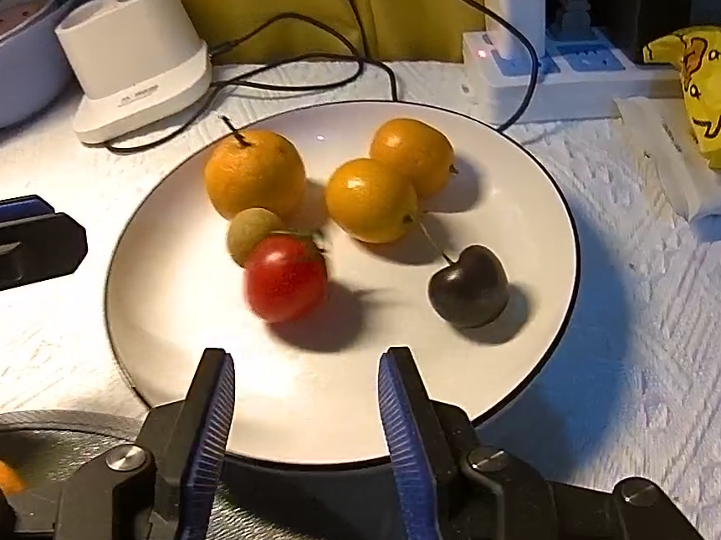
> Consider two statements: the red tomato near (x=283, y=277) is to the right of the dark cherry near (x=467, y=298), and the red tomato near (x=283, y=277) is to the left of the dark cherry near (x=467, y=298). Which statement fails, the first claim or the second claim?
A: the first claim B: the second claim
A
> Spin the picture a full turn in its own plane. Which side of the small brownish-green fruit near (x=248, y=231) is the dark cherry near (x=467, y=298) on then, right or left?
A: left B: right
B
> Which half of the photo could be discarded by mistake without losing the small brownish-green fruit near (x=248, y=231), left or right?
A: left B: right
B
